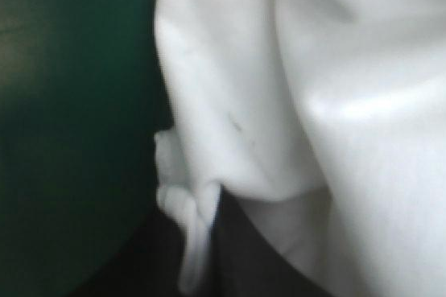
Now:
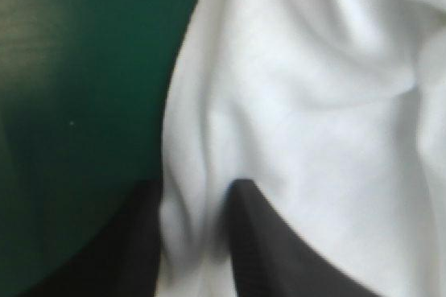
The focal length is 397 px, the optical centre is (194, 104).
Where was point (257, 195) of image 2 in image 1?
on the gripper
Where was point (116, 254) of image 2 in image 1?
on the gripper
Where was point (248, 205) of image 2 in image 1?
on the gripper
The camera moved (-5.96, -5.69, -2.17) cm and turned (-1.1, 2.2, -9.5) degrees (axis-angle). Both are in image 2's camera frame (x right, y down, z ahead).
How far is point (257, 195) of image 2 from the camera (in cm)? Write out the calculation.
In image 1: it moves with the camera, so can't triangulate
Depth ≈ 10.5 cm
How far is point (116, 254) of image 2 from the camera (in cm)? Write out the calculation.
In image 1: it moves with the camera, so can't triangulate
Depth ≈ 7.8 cm
